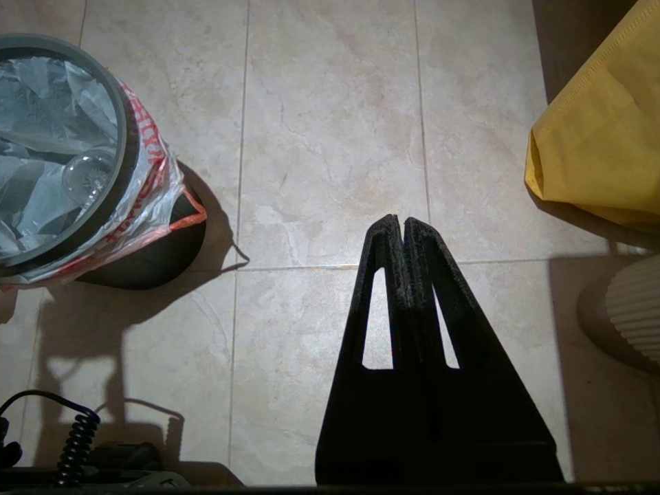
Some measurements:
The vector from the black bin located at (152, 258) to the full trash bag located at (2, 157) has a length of 0.20 meters.
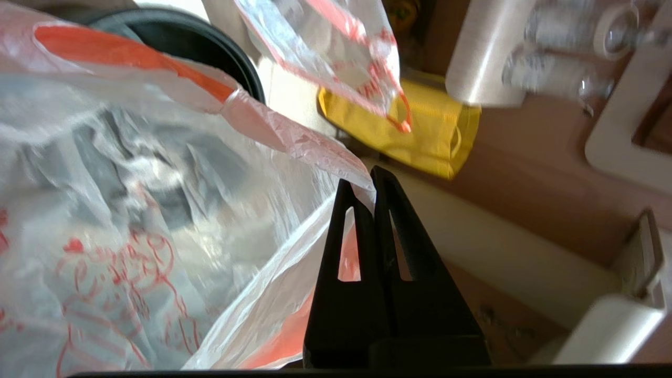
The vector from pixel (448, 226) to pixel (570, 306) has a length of 0.30 meters.
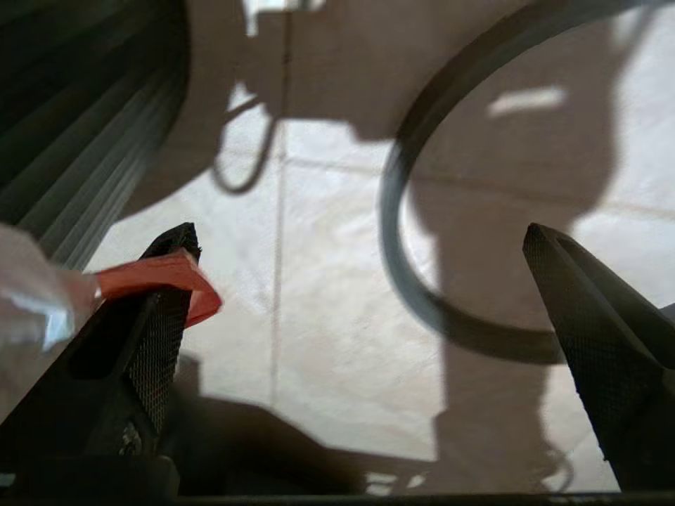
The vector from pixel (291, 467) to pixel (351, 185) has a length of 0.39 meters.
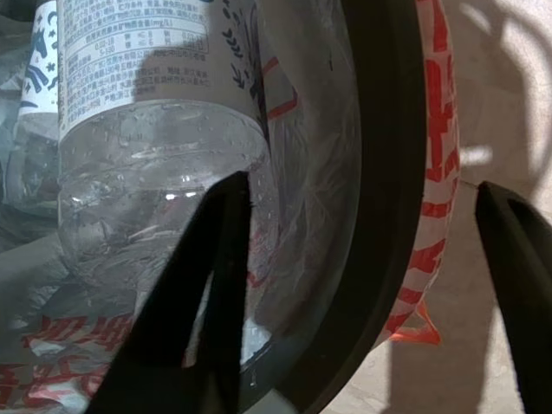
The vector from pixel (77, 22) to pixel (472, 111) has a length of 0.29 meters.
